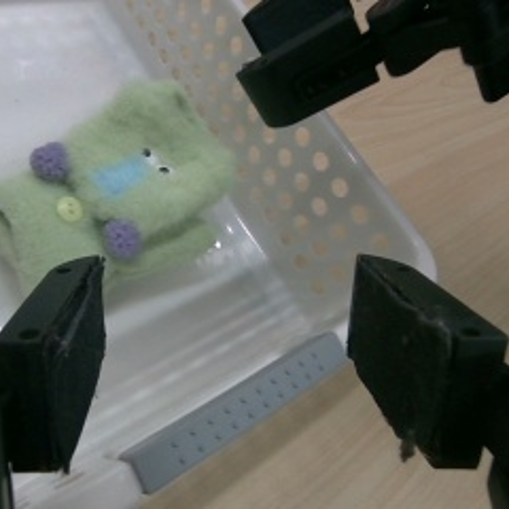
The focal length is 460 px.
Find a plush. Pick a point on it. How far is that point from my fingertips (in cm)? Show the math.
Where the fingertips would meet: pixel (232, 285), depth ≈ 11.4 cm
Plush: pixel (119, 185), depth ≈ 19.7 cm
Ahead = object depth - fingertip depth = 19.7 - 11.4 = 8.3 cm
Right of the fingertips ≈ -4.1 cm
Down from the fingertips ≈ -3.7 cm
Distance = sqrt(ahead^2 + right^2 + down^2) = sqrt(8.3^2 + (-4.1)^2 + (-3.7)^2) = 10.0 cm
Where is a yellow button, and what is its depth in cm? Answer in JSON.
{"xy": [68, 206], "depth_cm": 19.1}
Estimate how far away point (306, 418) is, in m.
0.226
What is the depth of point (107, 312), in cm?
21.8
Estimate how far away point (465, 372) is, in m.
0.067
